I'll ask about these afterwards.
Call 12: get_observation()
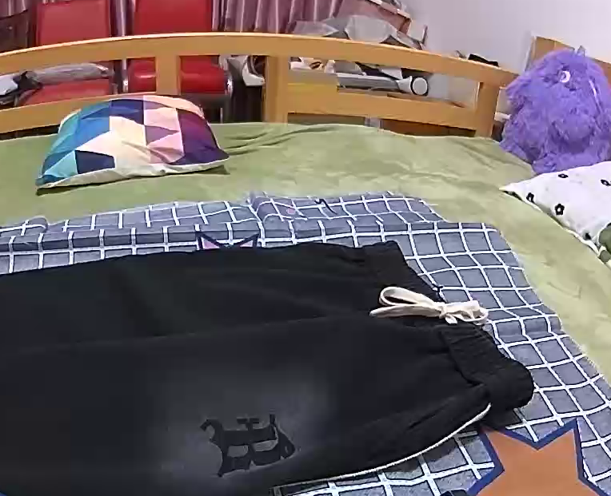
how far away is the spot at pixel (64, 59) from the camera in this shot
105.1 centimeters
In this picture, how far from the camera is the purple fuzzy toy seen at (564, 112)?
117.1 centimeters
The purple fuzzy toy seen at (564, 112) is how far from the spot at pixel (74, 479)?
134.9 centimeters
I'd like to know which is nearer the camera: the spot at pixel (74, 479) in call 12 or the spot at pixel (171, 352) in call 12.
the spot at pixel (74, 479) in call 12
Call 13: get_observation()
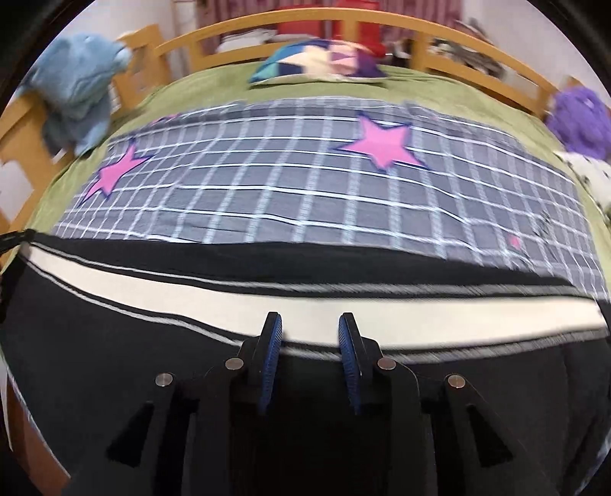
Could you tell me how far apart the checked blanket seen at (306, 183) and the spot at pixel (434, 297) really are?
17.0 centimeters
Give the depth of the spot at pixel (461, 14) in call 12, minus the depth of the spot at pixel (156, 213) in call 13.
168.3 centimeters
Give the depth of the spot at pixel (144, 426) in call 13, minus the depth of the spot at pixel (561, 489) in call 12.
-31.4 centimeters
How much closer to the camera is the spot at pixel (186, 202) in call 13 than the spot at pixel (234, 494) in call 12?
9.2 centimeters
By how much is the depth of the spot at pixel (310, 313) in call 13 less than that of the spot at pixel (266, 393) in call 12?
25.8 centimeters
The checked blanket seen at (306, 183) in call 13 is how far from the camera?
24.0 centimeters
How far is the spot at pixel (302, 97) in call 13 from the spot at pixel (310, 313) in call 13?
48.4 centimeters
